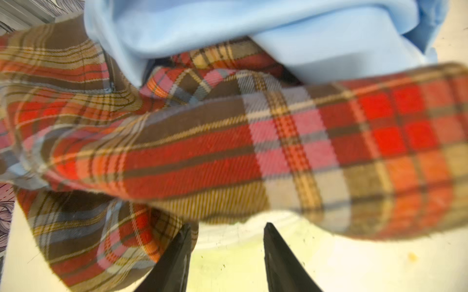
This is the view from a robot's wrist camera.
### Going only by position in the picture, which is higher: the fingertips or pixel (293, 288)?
the fingertips

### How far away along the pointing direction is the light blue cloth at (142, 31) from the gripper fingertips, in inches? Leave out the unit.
1.0

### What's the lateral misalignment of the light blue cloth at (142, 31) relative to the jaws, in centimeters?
left by 3.8

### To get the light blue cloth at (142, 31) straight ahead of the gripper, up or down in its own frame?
up

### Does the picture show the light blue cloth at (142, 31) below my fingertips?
no

